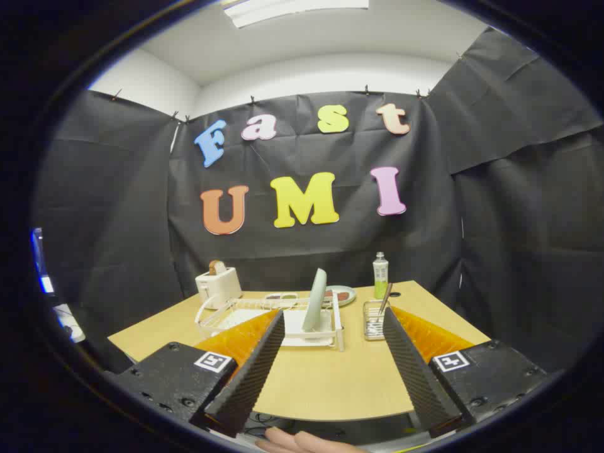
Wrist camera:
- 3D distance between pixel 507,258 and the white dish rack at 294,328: 95 centimetres
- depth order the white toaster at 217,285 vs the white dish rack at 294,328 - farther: the white toaster
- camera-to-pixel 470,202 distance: 80 centimetres
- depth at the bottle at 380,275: 72 centimetres
